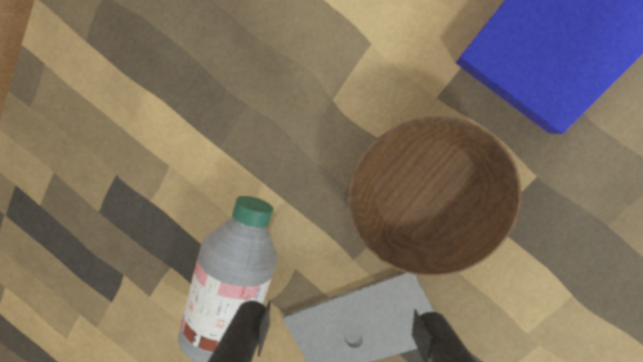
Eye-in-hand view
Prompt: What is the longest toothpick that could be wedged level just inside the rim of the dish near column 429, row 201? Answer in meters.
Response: 0.102

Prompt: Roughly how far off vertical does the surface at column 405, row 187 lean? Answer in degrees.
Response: 90

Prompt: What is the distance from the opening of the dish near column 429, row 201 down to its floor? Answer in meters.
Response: 0.038

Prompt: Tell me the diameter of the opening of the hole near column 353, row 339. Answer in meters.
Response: 0.017

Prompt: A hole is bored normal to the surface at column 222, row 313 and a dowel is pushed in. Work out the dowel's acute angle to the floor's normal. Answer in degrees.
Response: 20

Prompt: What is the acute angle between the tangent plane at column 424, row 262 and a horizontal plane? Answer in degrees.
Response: 75

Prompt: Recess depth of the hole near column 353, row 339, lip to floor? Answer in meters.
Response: 0.004

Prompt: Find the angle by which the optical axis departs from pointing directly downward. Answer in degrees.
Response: 16

